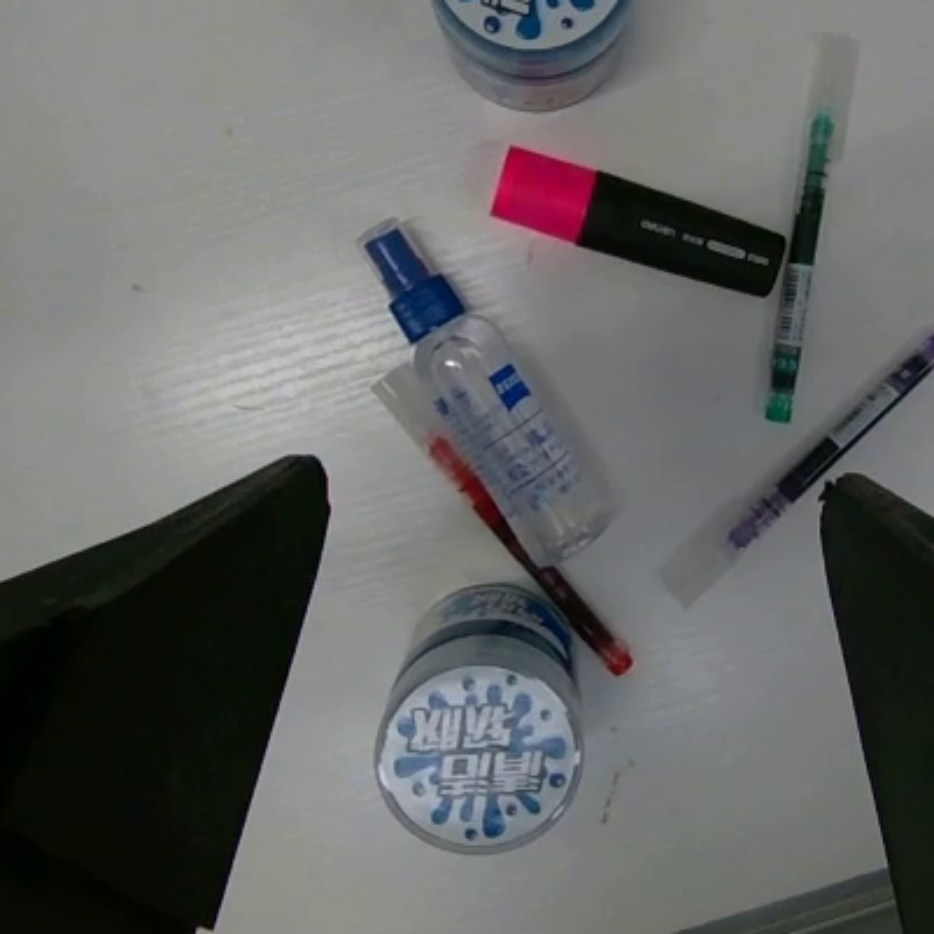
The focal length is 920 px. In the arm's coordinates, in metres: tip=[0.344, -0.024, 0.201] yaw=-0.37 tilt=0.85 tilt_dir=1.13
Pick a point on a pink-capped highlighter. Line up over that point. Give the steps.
Pink-capped highlighter: at (583, 206)
Where the gripper would land: (556, 408)
Gap right in the picture: about 0.009 m
Gap up in the picture: about 0.071 m
Picture right, in the arm's axes = (cos(yaw), sin(yaw)) = (cos(-0.37), sin(-0.37)) = (0.932, -0.362)
Picture up, in the arm's axes = (-sin(yaw), cos(yaw)) = (0.362, 0.932)
Move = gap right * picture right + gap up * picture up = 0.009 * (0.932, -0.362) + 0.071 * (0.362, 0.932) = (0.034, 0.063) m
New position = tip + move = (0.344, -0.024) + (0.034, 0.063) = (0.378, 0.039) m
Length of the move = sqrt(0.034^2 + 0.063^2) = 0.072 m
Already lined up (within 0.02 m)? 0.072 >= 0.02, so no
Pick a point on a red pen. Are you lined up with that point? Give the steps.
Red pen: at (401, 392)
Where the gripper would land: (556, 408)
Gap right in the picture: about -0.056 m
Gap up in the picture: about 0.005 m
Picture right, in the arm's axes = (cos(yaw), sin(yaw)) = (cos(-0.37), sin(-0.37)) = (0.932, -0.362)
Picture up, in the arm's axes = (-sin(yaw), cos(yaw)) = (0.362, 0.932)
Move = gap right * picture right + gap up * picture up = -0.056 * (0.932, -0.362) + 0.005 * (0.362, 0.932) = (-0.050, 0.025) m
New position = tip + move = (0.344, -0.024) + (-0.050, 0.025) = (0.294, 0.001) m
Length of the move = sqrt((-0.050)^2 + 0.025^2) = 0.056 m
Lined up (within 0.02 m)? 0.056 >= 0.02, so no
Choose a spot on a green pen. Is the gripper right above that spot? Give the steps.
Green pen: at (830, 101)
Where the gripper would land: (556, 408)
Gap right in the picture: about 0.101 m
Gap up in the picture: about 0.113 m
Picture right, in the arm's axes = (cos(yaw), sin(yaw)) = (cos(-0.37), sin(-0.37)) = (0.932, -0.362)
Picture up, in the arm's axes = (-sin(yaw), cos(yaw)) = (0.362, 0.932)
Move = gap right * picture right + gap up * picture up = 0.101 * (0.932, -0.362) + 0.113 * (0.362, 0.932) = (0.135, 0.069) m
New position = tip + move = (0.344, -0.024) + (0.135, 0.069) = (0.479, 0.045) m
Length of the move = sqrt(0.135^2 + 0.069^2) = 0.152 m
Lined up (within 0.02 m)? 0.152 >= 0.02, so no
